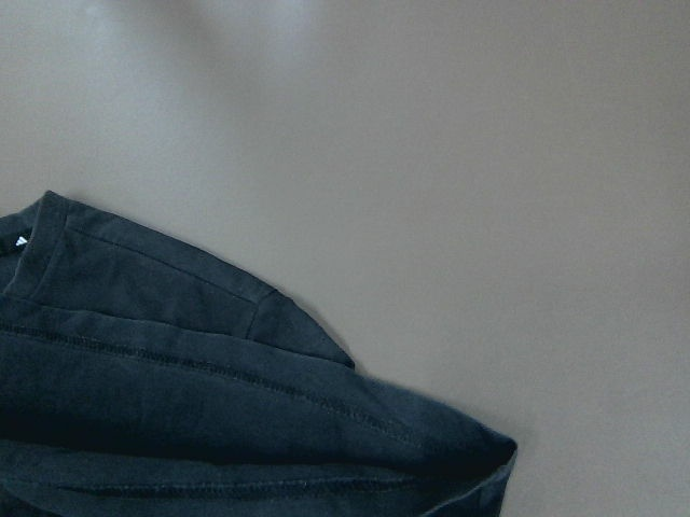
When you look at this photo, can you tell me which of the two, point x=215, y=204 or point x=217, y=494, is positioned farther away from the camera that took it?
point x=215, y=204
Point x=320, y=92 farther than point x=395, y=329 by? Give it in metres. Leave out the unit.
0.055
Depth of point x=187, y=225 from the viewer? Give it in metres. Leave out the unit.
0.292
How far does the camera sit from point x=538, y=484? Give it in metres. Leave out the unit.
0.229
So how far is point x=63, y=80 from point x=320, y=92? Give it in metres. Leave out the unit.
0.179
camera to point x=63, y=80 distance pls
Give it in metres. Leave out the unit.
0.339
